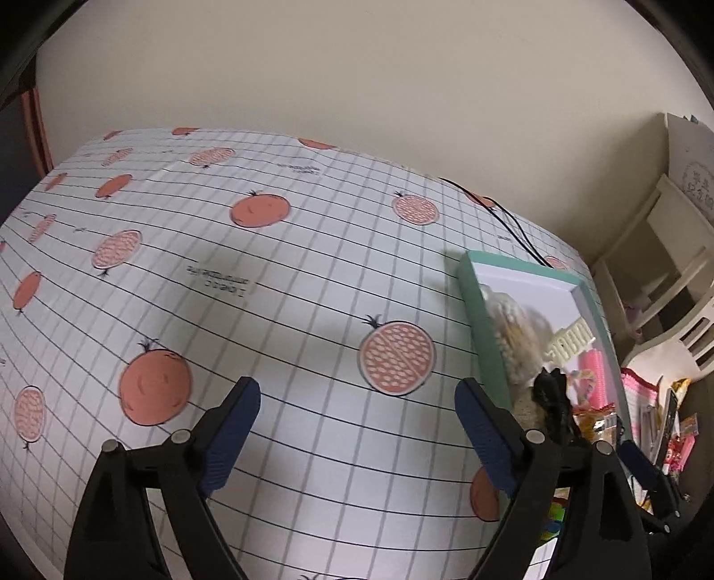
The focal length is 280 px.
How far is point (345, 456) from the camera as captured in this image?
16.8cm

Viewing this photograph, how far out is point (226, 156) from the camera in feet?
1.12

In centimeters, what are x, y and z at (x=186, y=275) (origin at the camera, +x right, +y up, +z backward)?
(-15.7, 2.9, -21.9)

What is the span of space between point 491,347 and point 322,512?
0.601 ft

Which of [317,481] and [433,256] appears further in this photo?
[433,256]

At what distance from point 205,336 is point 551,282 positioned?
40.8 cm

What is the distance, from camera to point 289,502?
0.466 ft

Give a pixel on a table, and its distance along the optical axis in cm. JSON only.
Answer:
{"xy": [285, 312], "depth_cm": 22.0}

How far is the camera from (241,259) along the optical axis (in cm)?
24.1

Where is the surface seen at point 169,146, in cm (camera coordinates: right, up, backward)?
(-33.8, 29.2, -34.7)

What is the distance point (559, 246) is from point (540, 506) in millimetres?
517

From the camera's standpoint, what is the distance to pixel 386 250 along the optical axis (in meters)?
0.28

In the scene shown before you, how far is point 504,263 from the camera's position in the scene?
0.925 ft

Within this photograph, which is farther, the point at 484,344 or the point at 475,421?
the point at 484,344

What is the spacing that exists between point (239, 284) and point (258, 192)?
14.5cm

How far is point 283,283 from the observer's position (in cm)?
23.5

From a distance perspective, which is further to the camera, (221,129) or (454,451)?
(221,129)

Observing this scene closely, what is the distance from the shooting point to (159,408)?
15.3 centimetres
